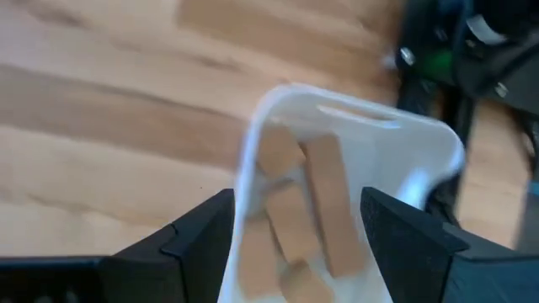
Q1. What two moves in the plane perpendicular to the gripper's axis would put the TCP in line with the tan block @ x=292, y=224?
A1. right: 0.4 centimeters; down: 8.3 centimeters

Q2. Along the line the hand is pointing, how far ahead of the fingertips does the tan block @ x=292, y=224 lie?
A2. about 10.0 centimeters

